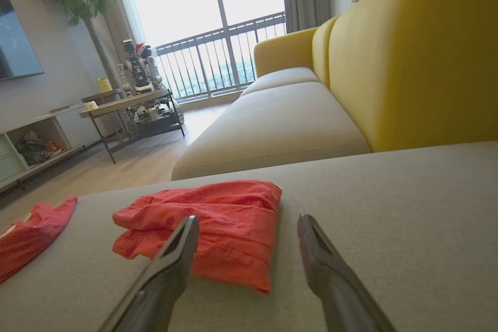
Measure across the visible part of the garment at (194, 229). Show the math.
Actual size ≈ 16.3 cm
Edge pixels: (113, 220), (273, 238)
Size in the image = √((273 - 113)² + (238 - 220)²) = 161 px
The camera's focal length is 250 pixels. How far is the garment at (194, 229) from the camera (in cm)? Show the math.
Depth = focal length × actual size / size in the image = 250 × 16.3 / 161 = 25.3 cm
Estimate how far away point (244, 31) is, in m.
3.523
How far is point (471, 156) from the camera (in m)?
0.355
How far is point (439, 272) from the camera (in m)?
0.201
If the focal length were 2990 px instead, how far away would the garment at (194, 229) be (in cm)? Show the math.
Depth = focal length × actual size / size in the image = 2990 × 16.3 / 161 = 302.7 cm
